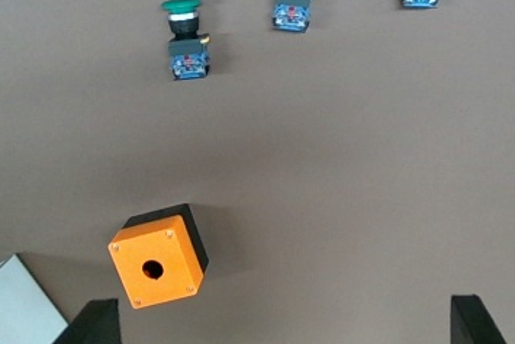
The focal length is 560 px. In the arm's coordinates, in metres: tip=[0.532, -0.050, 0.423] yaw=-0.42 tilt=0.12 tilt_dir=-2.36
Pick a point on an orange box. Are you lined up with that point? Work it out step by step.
Orange box: at (155, 251)
Going straight down, the gripper lands at: (325, 66)
Error right in the image: about -0.171 m
Error up in the image: about -0.177 m
Image right, in the arm's axes = (cos(yaw), sin(yaw)) = (cos(-0.42), sin(-0.42)) = (0.913, -0.408)
Image up, in the arm's axes = (-sin(yaw), cos(yaw)) = (0.408, 0.913)
Move = error right * image right + error up * image up = -0.171 * (0.913, -0.408) + (-0.177) * (0.408, 0.913) = (-0.228, -0.092) m
Goal = tip + move = (0.532, -0.050) + (-0.228, -0.092) = (0.304, -0.142) m
Distance to move = sqrt((-0.228)^2 + (-0.092)^2) = 0.246 m
Lined up (within 0.02 m)? 0.246 >= 0.02, so no
